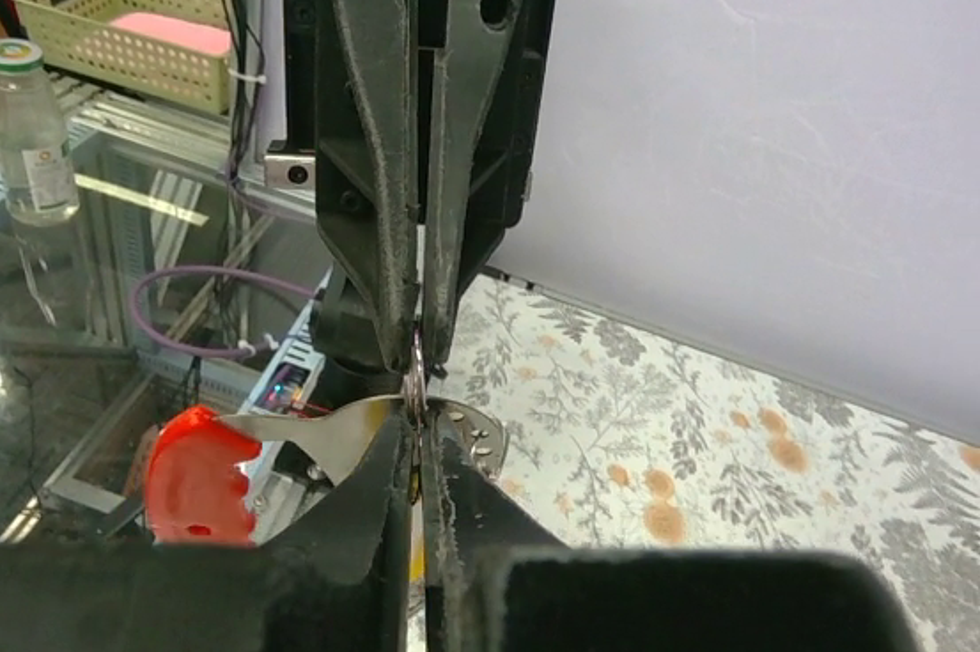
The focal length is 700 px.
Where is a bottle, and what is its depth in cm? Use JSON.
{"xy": [29, 124], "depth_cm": 61.8}
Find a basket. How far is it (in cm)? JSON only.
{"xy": [124, 4], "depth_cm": 105.4}
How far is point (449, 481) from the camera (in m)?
0.102
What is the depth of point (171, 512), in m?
0.185
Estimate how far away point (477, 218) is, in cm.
20.2
